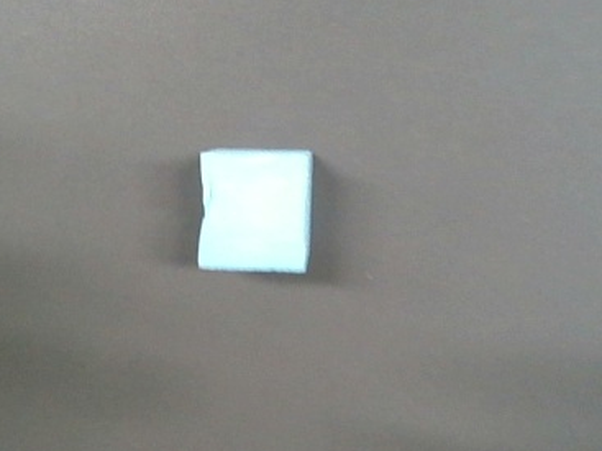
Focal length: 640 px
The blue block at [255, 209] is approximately 2.5in in width.
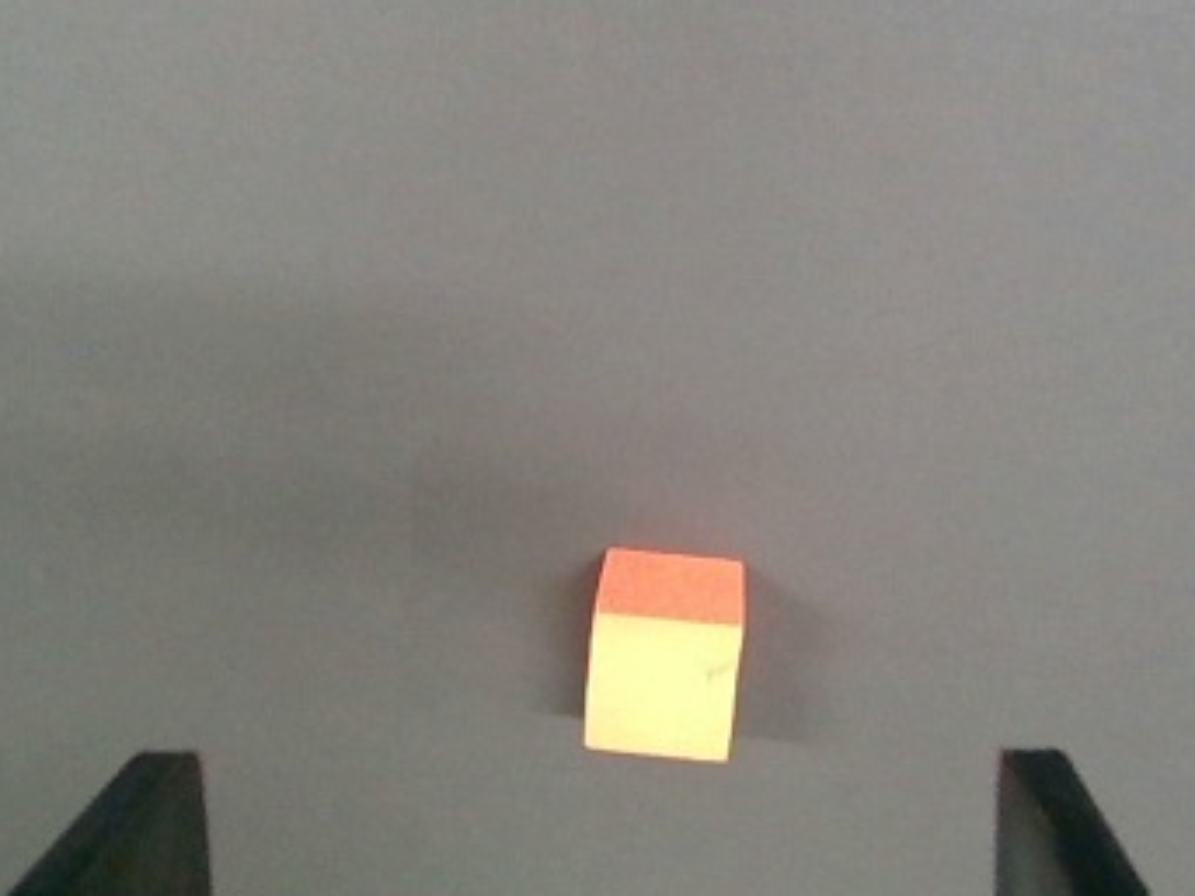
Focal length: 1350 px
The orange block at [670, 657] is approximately 2.4in in width.
